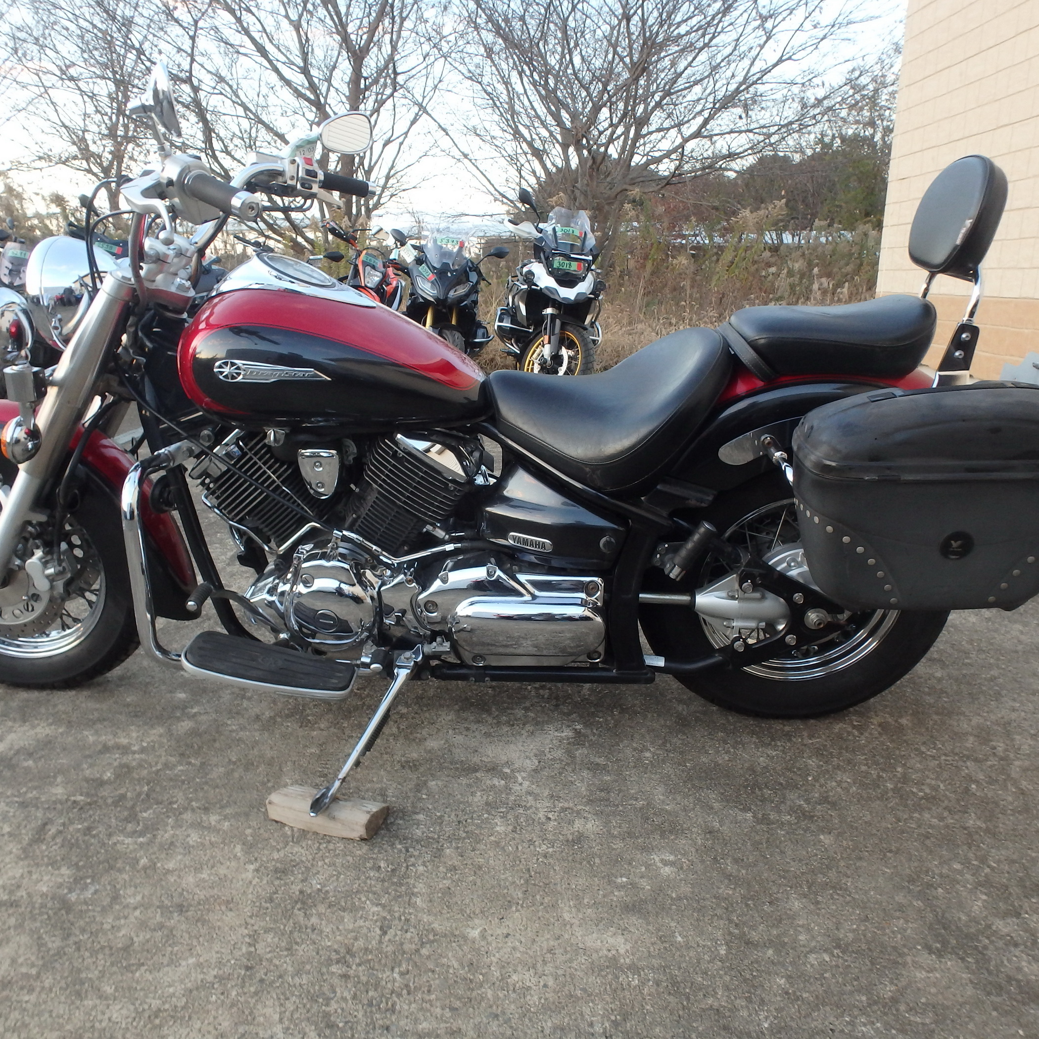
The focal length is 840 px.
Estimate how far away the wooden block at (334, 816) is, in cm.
146.5
